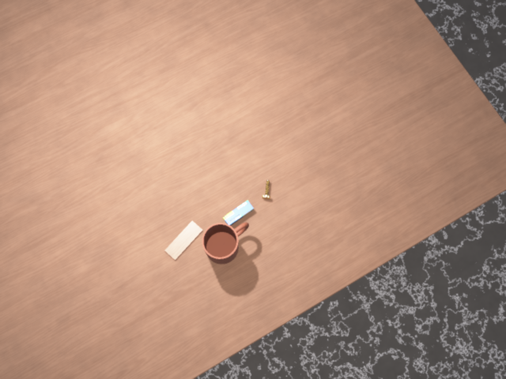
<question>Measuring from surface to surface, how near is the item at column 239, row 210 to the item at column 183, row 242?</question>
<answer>53 mm</answer>
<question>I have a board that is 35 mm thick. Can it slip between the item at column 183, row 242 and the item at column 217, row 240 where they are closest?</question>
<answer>no</answer>
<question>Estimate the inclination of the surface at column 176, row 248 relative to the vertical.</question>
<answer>90°</answer>
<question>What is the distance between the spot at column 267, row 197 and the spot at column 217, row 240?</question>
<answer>149 mm</answer>
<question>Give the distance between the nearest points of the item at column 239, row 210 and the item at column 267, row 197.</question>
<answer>31 mm</answer>
